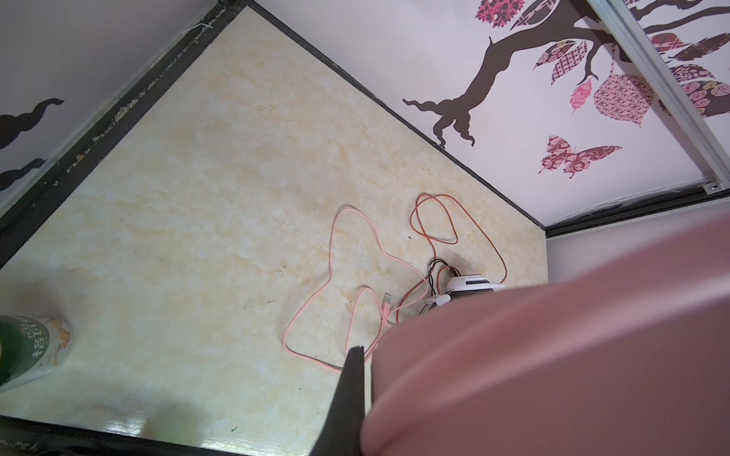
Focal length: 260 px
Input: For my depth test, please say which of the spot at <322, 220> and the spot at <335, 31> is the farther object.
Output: spot at <335, 31>
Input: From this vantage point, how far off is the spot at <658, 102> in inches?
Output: 21.8
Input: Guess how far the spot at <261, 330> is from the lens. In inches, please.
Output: 15.9
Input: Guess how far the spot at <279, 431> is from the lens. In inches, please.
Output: 14.9
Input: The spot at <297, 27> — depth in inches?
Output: 24.2
